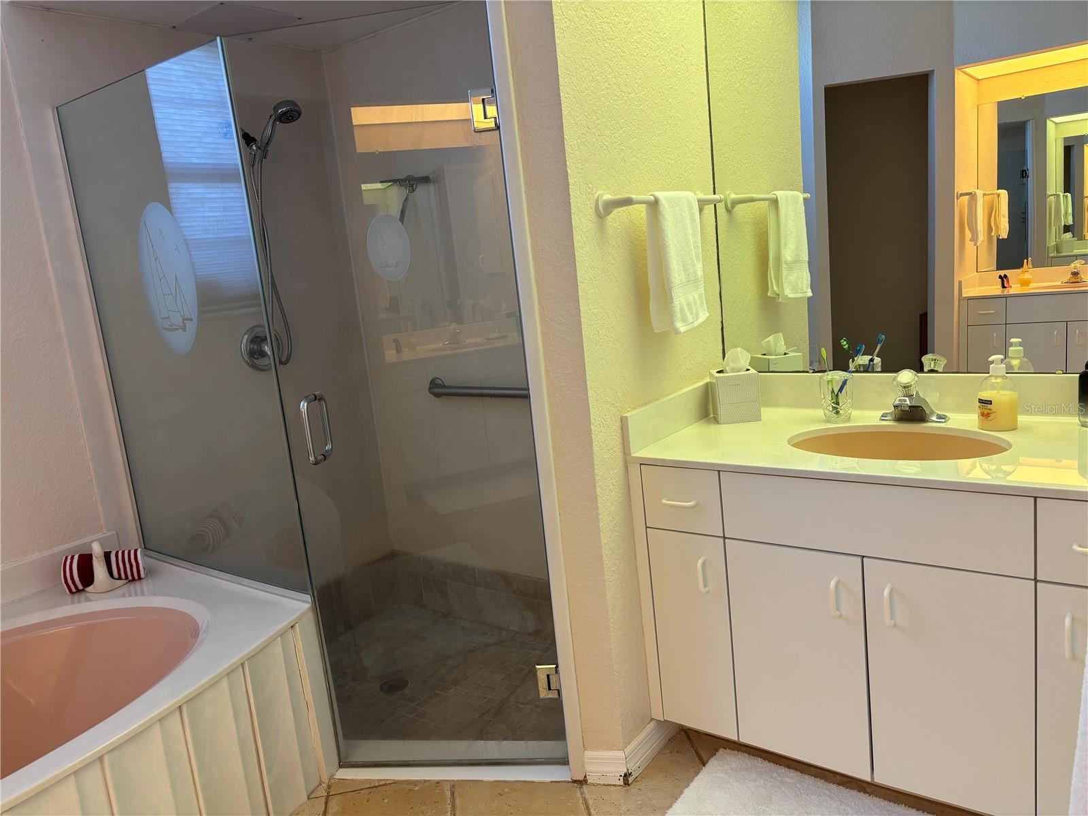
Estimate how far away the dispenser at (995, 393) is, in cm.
178.4
